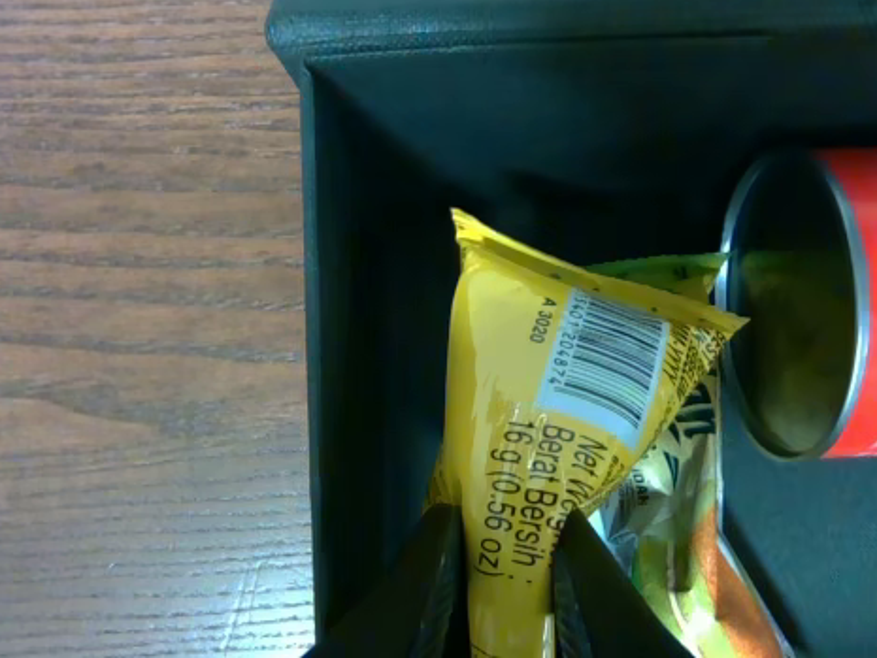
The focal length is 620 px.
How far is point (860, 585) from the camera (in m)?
0.162
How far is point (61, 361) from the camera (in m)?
0.169
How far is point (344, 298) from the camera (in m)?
0.107
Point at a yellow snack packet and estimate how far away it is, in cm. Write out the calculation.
Position in the image: (585, 347)
Edge pixels: (469, 609), (596, 274)
Apparent size = √((596 - 469)² + (609 - 274)²) = 358 px
Actual size ≈ 5.6 cm
Distance from the camera = focal length · actual size / apparent size = 620 · 5.6 / 358 = 9.7 cm
